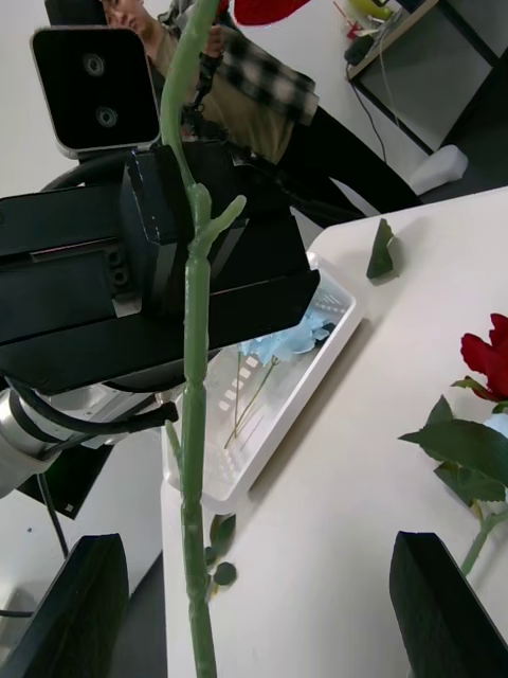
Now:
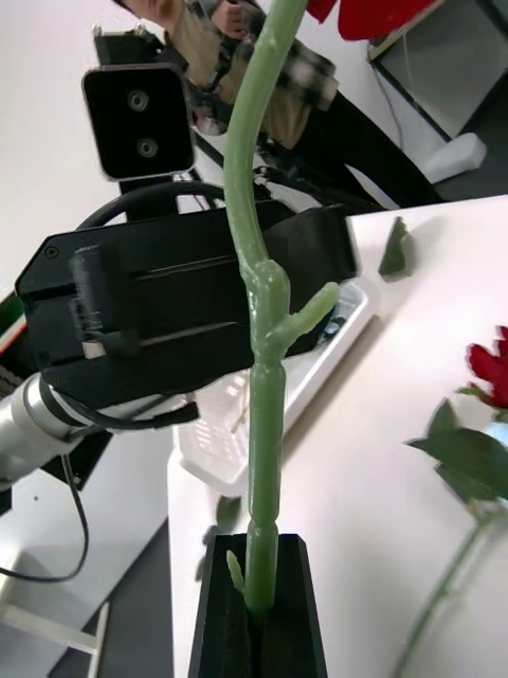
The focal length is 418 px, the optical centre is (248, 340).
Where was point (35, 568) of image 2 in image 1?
[30, 604]
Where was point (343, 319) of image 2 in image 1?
[333, 325]
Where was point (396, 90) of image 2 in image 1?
[376, 107]
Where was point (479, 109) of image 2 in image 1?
[459, 122]
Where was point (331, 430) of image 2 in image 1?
[325, 439]
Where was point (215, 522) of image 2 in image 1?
[209, 543]
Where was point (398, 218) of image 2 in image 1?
[382, 221]
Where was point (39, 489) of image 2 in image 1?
[31, 519]
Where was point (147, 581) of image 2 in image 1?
[148, 612]
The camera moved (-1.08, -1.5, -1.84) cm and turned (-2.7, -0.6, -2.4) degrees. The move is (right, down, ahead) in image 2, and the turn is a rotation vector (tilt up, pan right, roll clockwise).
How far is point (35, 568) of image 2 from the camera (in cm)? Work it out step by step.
Match in image 1: (30, 604)
Lens distortion: small
Corrected for the turn = (30, 604) rotated by (2.7, 0.6, 2.4) degrees = (31, 567)
Parallax in x = 31 − 35 = -4 px, too small to triangulate
Depth by eye ≈ 272.9 cm
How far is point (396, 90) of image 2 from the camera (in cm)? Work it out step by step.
Match in image 1: (376, 107)
Lens distortion: small
Corrected for the turn = (376, 107) rotated by (2.7, 0.6, 2.4) degrees = (395, 86)
Parallax in y = 86 − 90 = -4 px, too small to triangulate
Depth by eye ≈ 213.7 cm
